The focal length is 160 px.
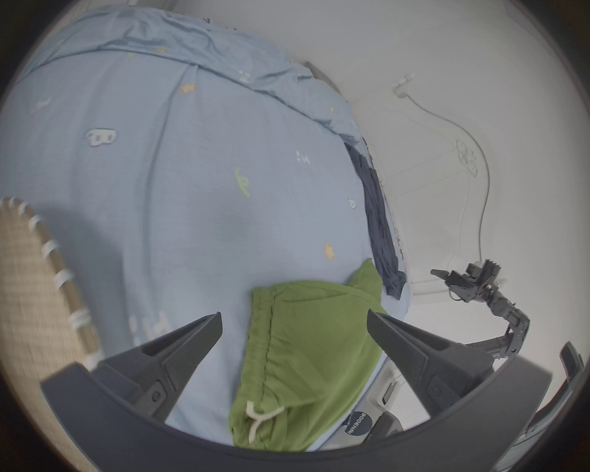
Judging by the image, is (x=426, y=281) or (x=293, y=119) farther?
(x=426, y=281)

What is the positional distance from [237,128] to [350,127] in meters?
0.60

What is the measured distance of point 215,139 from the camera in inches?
8.92

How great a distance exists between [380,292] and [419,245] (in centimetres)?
59.0

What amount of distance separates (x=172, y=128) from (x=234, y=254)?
0.22m

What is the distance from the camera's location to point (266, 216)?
26.0 cm

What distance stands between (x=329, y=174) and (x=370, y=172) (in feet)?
1.45

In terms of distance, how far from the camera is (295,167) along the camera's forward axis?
35.1 cm

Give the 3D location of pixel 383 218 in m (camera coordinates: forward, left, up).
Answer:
(0.677, -0.407, 0.084)

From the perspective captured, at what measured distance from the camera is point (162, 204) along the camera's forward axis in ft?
0.51

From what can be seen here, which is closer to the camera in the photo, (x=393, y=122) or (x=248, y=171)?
(x=248, y=171)

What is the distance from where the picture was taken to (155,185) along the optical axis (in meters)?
0.15

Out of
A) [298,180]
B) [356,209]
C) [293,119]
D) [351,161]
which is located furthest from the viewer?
[351,161]

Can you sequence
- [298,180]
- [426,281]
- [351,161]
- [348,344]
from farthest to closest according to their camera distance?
1. [426,281]
2. [351,161]
3. [298,180]
4. [348,344]

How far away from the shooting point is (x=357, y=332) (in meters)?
0.25

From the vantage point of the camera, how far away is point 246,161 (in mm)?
260

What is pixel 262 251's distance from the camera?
0.24 meters

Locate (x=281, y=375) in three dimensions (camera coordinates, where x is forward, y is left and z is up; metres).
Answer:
(0.158, 0.016, -0.171)

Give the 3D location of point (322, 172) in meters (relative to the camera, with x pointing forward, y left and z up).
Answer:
(0.427, -0.077, 0.180)

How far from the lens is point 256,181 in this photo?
26.5cm

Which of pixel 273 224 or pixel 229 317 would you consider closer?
pixel 229 317

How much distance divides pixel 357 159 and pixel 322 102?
0.28 metres

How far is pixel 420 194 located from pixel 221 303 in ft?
3.44
